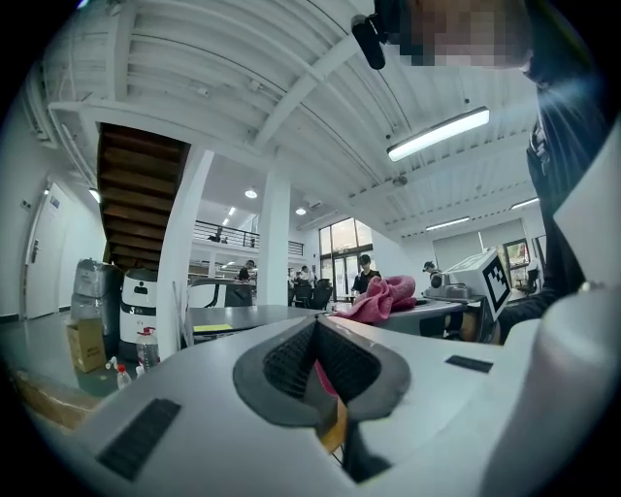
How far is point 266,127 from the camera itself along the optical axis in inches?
46.71

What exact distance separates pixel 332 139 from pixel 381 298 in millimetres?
1940

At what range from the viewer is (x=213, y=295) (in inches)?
50.55

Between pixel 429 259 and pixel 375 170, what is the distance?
14.153 ft

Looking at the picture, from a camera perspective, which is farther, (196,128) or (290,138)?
(290,138)

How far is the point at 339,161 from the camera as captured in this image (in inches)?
74.52

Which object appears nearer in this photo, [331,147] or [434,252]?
[331,147]

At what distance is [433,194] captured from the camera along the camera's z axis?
2.448m

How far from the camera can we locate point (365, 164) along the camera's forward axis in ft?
6.266

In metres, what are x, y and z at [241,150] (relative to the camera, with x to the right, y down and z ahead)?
(-0.784, -1.024, 1.343)

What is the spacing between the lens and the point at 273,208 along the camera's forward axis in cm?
143.5

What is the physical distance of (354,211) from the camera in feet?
9.141

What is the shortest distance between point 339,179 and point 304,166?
64.6 centimetres

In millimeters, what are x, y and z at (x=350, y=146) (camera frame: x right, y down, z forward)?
(475, -1247, 1617)

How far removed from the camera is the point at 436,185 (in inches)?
85.38

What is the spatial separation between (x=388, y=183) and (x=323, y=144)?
4.202ft

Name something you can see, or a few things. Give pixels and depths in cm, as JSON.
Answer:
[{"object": "cloth", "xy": [382, 297], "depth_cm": 12.7}]

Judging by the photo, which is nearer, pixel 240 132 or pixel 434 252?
pixel 240 132
